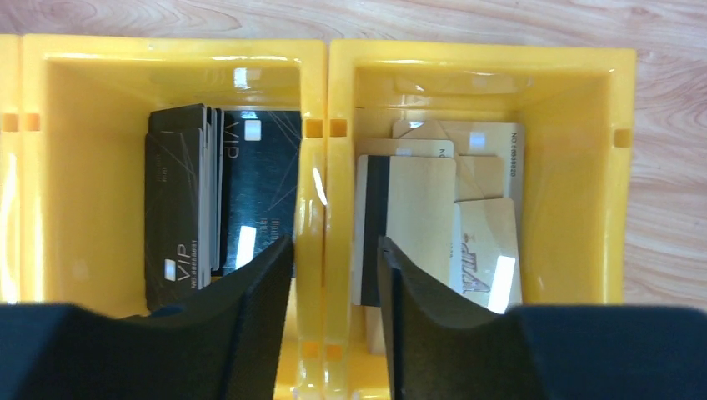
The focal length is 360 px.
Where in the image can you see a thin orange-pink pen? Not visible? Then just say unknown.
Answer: unknown
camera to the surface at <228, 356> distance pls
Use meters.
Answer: 0.069 metres
